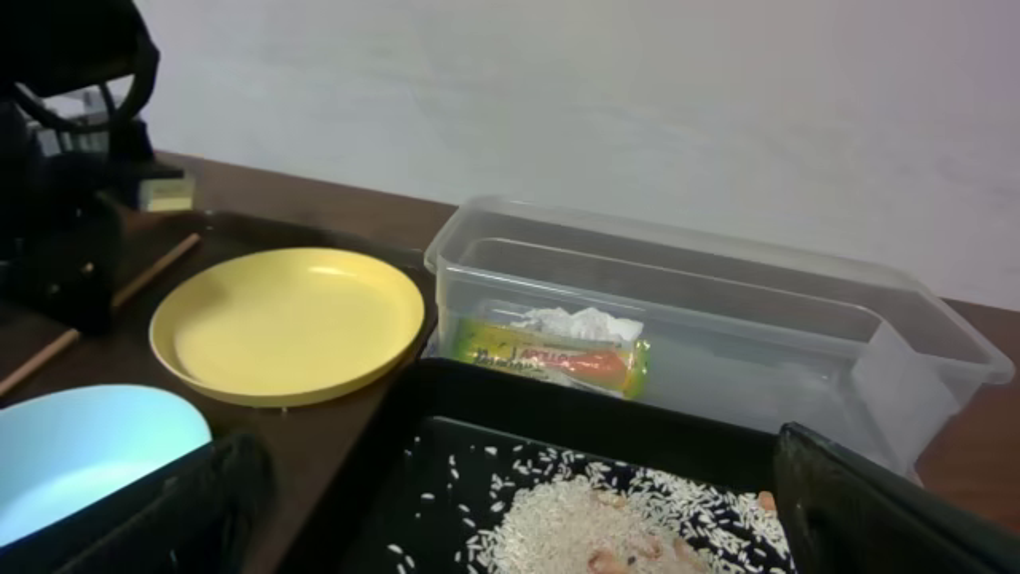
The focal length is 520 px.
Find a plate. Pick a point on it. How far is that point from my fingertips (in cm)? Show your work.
Where the fingertips would meet: at (504, 474), depth ≈ 9.5 cm
Plate: at (289, 326), depth ≈ 38.7 cm
Forward = object depth - fingertip depth = 38.7 - 9.5 = 29.2 cm
Right of the fingertips ≈ -16.2 cm
Down from the fingertips ≈ -0.4 cm
Total distance = √(forward² + right² + down²) = √(29.2² + (-16.2)² + (-0.4)²) = 33.4 cm
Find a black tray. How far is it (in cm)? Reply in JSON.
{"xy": [458, 405], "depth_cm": 32.2}
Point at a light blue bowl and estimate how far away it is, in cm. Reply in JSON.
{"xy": [90, 437], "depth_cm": 25.9}
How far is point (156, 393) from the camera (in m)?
0.256
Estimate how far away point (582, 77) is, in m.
0.538
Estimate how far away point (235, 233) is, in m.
0.506
